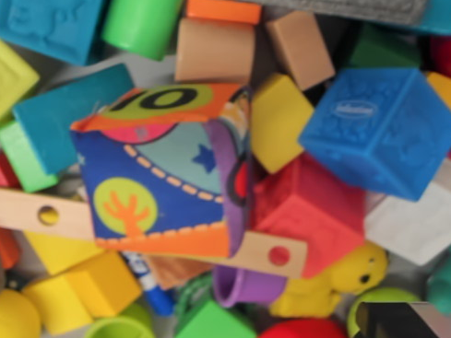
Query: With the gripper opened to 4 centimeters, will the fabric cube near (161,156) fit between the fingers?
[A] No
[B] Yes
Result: A
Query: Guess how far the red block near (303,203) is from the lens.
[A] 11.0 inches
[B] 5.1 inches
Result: A
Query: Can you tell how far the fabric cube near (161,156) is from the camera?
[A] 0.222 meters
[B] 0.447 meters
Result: A
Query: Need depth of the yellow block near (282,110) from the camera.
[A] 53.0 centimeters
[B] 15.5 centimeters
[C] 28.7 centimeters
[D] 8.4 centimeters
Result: C
